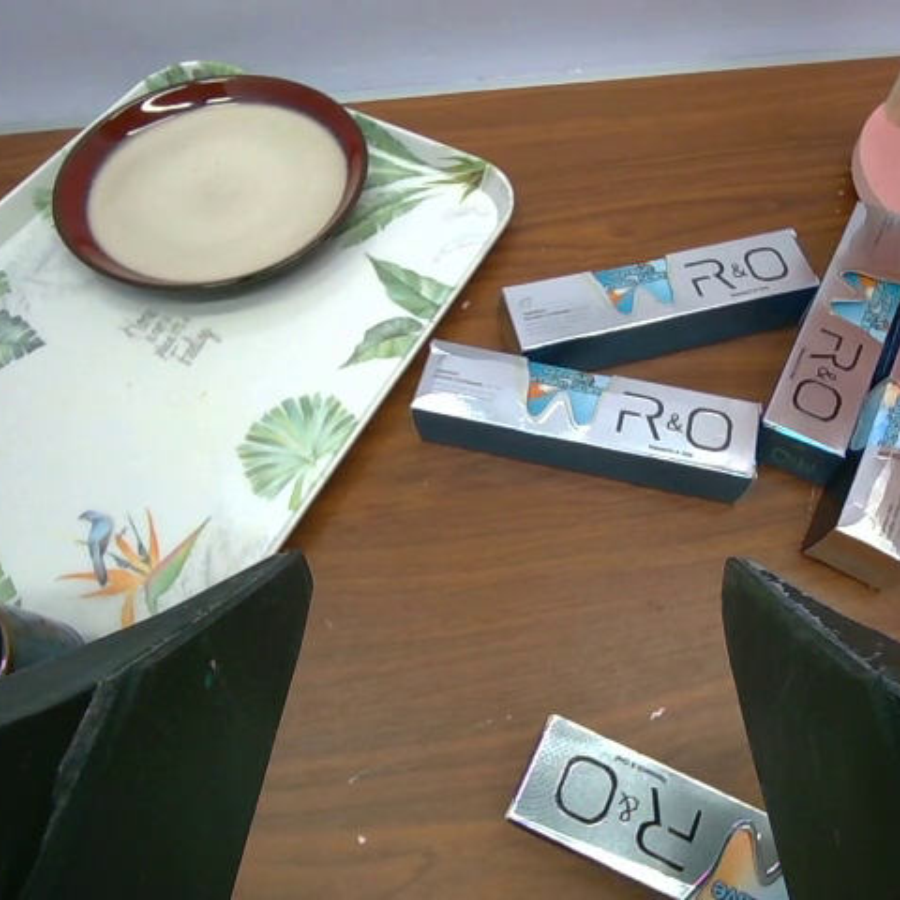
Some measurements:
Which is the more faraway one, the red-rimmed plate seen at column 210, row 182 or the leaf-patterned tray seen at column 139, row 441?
red-rimmed plate
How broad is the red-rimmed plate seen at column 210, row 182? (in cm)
20.0
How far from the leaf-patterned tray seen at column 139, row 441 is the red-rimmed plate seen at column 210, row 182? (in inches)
7.7
